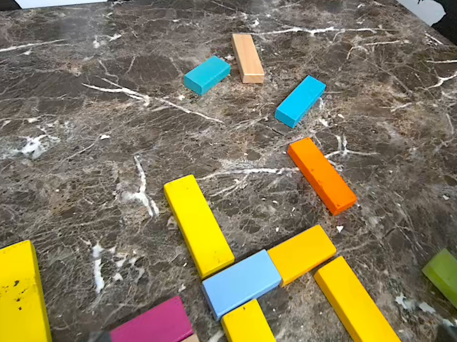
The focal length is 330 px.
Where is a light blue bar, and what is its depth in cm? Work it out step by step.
Position in the image: (245, 280)
Edges: (208, 302), (274, 264)
Size in pixels = √((274 - 208)² + (302 - 264)²) = 76 px
Real size ≈ 6.0 cm
Depth = focal length × real size / size in pixels = 330 × 6.0 / 76 = 26.1 cm
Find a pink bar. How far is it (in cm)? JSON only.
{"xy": [160, 327], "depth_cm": 23.8}
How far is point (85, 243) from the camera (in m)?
0.28
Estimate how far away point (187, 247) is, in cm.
29.3
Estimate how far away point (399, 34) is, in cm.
63.1
